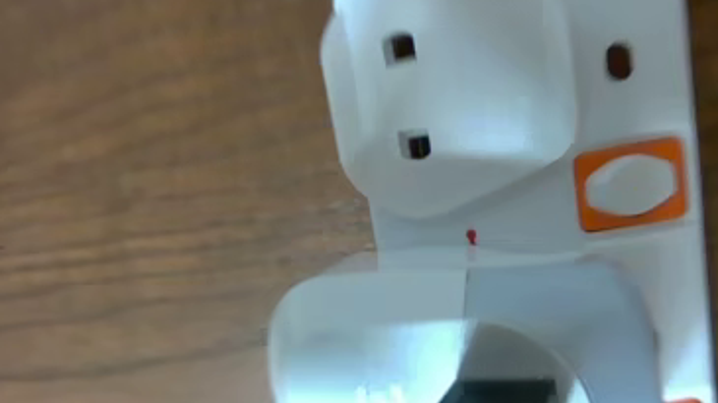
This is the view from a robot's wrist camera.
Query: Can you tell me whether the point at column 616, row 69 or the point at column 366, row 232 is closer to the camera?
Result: point at column 616, row 69
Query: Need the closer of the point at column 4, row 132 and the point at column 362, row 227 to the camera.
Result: point at column 362, row 227
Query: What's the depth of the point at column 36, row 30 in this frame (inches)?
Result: 7.4
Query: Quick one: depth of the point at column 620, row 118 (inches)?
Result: 4.7
